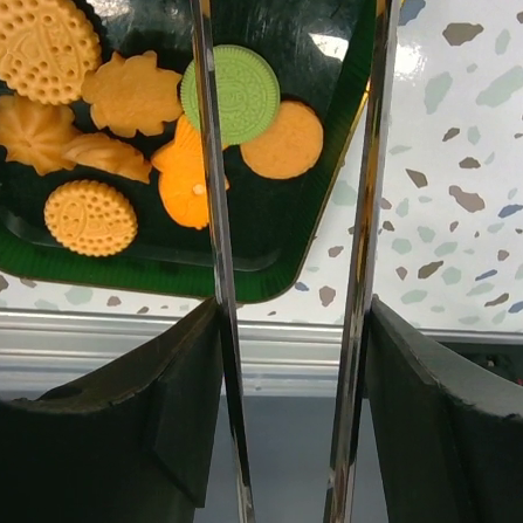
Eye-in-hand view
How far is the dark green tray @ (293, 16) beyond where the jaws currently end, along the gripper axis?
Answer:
0.128 meters
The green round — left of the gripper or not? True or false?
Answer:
true
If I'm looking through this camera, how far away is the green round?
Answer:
0.209 meters
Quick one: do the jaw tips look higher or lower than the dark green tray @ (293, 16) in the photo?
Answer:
lower
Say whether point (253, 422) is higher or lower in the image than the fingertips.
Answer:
lower
